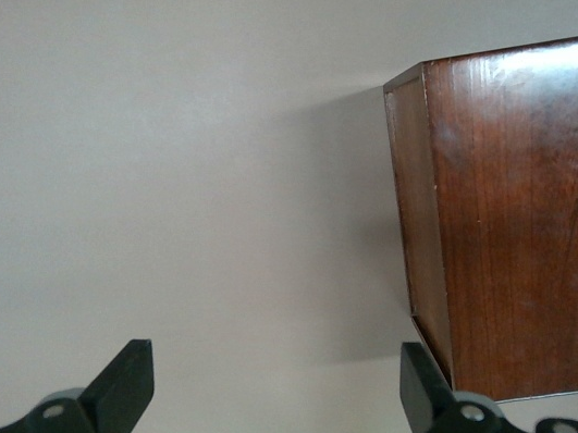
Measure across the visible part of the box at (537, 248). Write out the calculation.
True size ≈ 33.7 cm
Edges: (513, 48), (555, 391)
Size in pixels = √((555 − 513)² + (391 − 48)²) = 346 px
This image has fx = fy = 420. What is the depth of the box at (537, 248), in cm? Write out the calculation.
Depth = focal length × true size / size in pixels = 420 × 33.7 / 346 = 40.9 cm
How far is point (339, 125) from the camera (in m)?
0.589
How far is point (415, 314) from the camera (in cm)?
61.2
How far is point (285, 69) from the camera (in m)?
0.578
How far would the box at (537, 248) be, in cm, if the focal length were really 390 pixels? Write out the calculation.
Depth = focal length × true size / size in pixels = 390 × 33.7 / 346 = 38.0 cm
